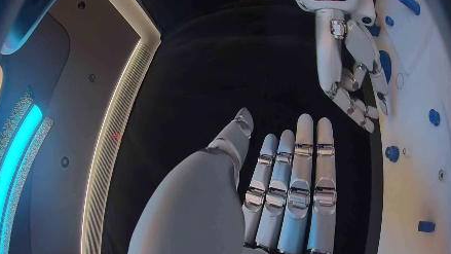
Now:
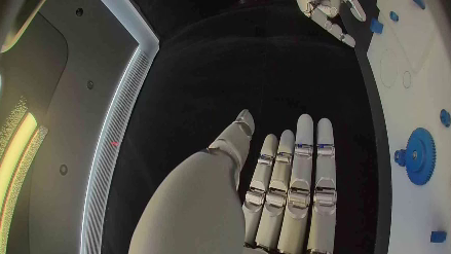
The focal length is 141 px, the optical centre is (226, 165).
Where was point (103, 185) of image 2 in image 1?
[104, 178]
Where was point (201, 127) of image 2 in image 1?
[203, 122]
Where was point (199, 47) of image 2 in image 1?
[201, 43]
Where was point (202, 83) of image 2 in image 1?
[204, 79]
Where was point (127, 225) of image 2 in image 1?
[128, 218]
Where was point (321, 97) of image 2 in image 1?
[319, 96]
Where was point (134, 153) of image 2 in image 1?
[135, 147]
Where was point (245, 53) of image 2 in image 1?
[246, 51]
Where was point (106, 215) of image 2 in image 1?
[107, 207]
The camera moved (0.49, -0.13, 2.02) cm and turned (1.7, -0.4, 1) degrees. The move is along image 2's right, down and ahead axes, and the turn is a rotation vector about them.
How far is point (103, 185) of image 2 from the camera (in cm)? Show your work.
Match in image 1: (104, 178)
Lens distortion: too large to triangulate
Depth ≈ 97.7 cm
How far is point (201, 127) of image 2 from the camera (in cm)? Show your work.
Match in image 1: (203, 122)
Lens distortion: too large to triangulate
Depth ≈ 64.7 cm
